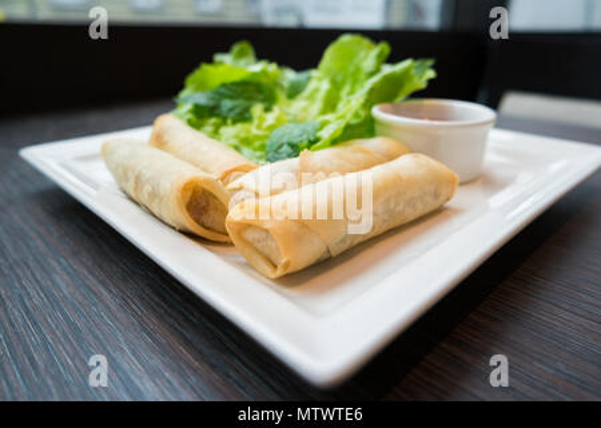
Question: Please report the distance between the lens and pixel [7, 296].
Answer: Its depth is about 20.4 cm.

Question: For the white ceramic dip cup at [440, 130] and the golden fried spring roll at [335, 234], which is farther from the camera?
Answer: The white ceramic dip cup is the farther one.

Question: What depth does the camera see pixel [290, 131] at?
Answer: 28.9 cm or so.

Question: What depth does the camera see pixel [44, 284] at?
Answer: 21.0 cm or so.

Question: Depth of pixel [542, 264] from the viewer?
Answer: About 22.3 cm.

